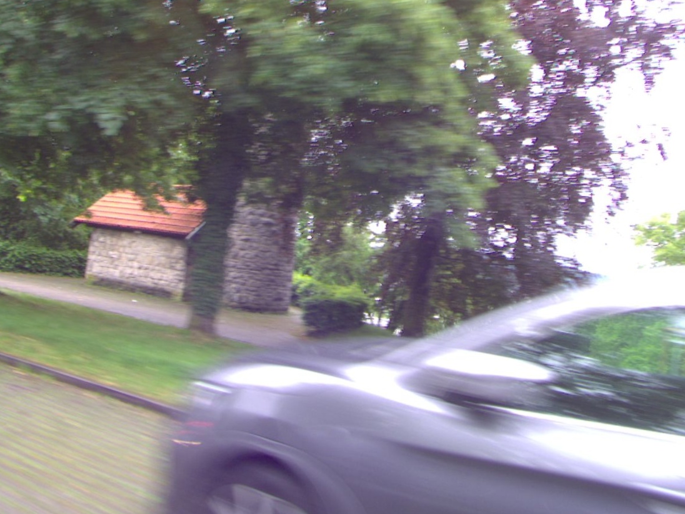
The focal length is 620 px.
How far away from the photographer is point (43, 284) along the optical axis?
23.7 m

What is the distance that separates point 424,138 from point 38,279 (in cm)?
2153

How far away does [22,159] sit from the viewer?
15.4 meters

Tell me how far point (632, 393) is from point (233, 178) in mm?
8347

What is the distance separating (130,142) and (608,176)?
12.4 meters

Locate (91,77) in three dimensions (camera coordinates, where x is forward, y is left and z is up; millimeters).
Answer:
(7708, 3105, 2125)

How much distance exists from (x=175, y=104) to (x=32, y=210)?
2107 centimetres

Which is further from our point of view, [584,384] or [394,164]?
[394,164]

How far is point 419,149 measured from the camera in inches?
359

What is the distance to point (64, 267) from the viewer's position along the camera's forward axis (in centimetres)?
2836

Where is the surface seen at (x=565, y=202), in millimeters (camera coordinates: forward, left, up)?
(17185, -6233, 1465)

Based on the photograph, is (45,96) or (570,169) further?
(570,169)

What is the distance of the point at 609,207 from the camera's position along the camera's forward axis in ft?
67.7

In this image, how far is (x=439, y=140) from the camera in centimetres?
932

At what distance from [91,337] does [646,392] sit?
23.2 ft

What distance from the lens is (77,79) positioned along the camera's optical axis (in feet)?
25.3

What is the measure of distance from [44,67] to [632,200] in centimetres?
1774

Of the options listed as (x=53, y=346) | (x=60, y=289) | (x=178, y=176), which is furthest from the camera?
(x=60, y=289)

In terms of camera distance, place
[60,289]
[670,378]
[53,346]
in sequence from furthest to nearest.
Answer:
[60,289] > [53,346] > [670,378]

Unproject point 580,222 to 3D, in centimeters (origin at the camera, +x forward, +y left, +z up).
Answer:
(1681, -651, 91)

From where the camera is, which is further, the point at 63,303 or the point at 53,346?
the point at 63,303

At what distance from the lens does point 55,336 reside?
25.4 ft

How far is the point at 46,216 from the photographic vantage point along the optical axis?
26.2 metres
